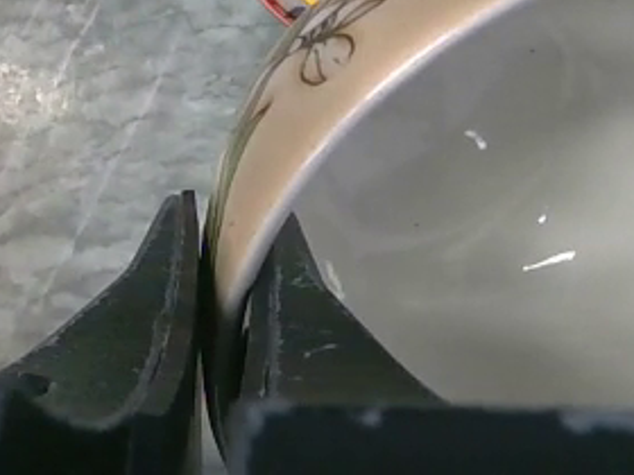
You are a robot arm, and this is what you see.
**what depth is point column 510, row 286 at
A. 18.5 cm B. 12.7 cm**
A

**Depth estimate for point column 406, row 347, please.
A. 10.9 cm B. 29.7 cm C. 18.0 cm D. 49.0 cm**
C

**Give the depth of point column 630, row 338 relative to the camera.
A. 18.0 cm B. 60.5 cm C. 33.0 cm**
A

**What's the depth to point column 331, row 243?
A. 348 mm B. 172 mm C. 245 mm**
B

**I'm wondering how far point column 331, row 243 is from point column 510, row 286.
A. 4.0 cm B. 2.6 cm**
A

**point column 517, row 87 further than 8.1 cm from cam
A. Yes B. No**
A

